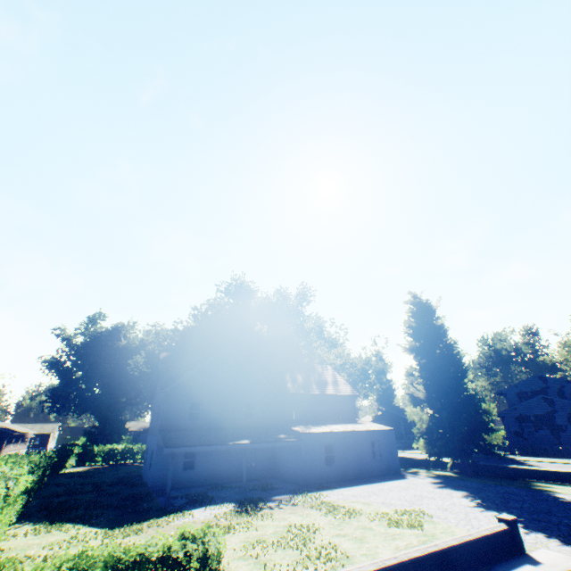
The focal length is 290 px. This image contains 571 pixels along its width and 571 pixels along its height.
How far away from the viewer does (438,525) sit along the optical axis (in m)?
11.8

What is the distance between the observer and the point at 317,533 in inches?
452

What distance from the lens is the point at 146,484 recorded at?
76.1ft

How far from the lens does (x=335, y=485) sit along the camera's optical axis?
2041cm

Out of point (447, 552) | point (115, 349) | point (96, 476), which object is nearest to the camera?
point (447, 552)

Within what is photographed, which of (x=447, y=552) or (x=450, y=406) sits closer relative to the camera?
(x=447, y=552)

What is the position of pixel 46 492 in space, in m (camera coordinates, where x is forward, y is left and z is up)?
(21.50, 17.97, -15.55)

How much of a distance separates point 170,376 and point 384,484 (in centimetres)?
1925

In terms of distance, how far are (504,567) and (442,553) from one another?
6.74ft

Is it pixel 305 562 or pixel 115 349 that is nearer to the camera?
pixel 305 562

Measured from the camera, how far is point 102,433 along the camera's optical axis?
57.8 metres

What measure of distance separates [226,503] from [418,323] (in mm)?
21832

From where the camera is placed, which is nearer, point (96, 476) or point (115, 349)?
point (96, 476)

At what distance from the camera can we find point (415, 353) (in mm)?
27578

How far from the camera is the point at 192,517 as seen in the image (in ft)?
45.9

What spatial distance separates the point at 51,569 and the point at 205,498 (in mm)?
15151

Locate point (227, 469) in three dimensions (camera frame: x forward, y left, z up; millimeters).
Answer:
(23750, 4787, -15326)

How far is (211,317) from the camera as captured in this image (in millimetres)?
49500

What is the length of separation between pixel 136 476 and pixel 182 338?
711 inches

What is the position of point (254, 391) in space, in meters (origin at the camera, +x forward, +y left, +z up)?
(27.47, 2.96, -10.17)

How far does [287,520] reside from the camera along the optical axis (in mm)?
13133

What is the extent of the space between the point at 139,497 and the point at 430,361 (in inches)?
991

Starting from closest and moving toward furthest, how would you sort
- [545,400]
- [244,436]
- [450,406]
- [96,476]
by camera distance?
[244,436] → [450,406] → [96,476] → [545,400]
